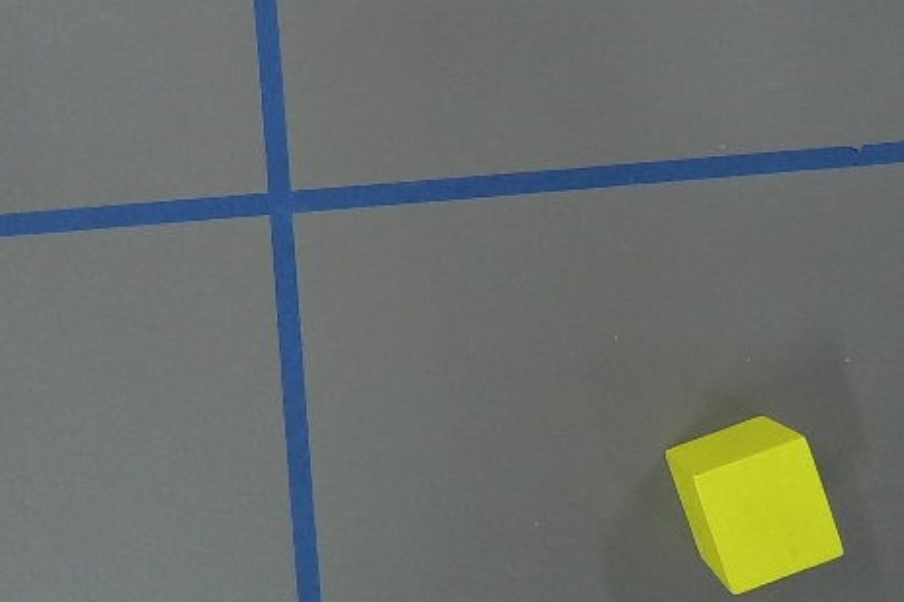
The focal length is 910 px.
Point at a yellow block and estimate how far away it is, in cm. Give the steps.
Pixel: (748, 479)
Opposite edges: (729, 429), (781, 576)
Apparent span = √((781 - 729)² + (576 - 429)²) = 156 px
Actual span ≈ 6.3 cm
Distance from the camera = focal length · actual span / apparent span = 910 · 6.3 / 156 = 36.8 cm
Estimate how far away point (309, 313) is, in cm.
40.5
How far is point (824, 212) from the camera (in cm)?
42.2
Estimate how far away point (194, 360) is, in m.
0.400
